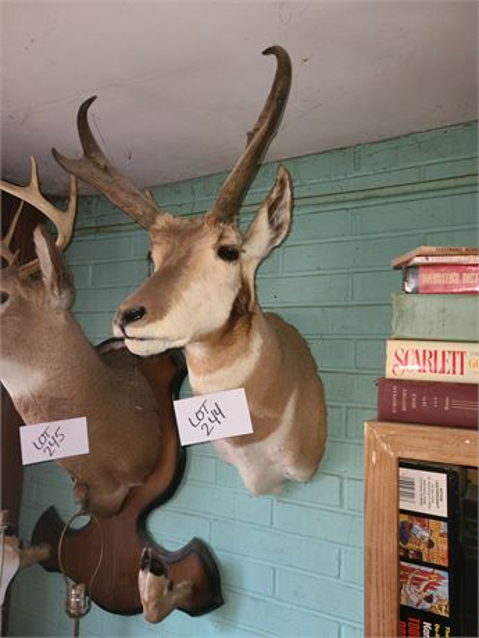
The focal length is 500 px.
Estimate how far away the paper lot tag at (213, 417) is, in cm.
112.5
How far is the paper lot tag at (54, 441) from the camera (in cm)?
136.0
